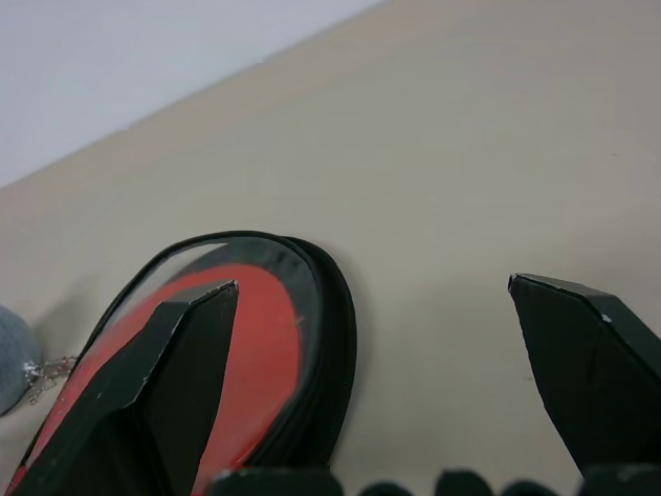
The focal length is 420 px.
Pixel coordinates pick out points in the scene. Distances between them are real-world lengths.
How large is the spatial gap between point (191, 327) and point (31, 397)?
0.894ft

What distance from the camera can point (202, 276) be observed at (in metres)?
0.229

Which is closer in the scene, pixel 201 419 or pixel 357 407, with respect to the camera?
pixel 201 419

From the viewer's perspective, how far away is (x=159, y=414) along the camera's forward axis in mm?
62

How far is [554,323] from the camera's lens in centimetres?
8.5

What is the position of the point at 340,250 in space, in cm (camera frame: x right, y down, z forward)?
(0.6, 0.1, 23.2)

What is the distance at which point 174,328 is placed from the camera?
0.070 m

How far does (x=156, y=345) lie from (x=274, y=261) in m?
0.157

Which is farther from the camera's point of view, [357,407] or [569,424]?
[357,407]

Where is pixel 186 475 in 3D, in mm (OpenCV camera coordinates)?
(-25, 40, 71)

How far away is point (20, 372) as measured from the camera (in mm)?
257

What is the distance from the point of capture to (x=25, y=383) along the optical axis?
262mm

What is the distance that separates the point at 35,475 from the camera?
50 millimetres

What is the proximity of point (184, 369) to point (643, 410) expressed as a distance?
73 mm

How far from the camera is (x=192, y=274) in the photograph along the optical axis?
23.4 centimetres

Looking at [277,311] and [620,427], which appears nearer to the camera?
[620,427]
